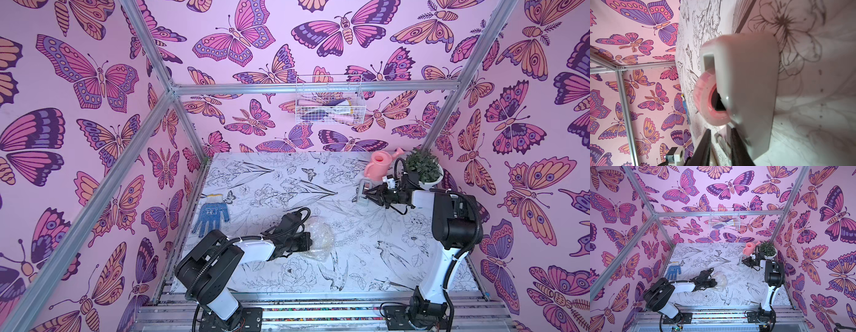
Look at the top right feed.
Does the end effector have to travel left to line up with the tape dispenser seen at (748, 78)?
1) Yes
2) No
2) No
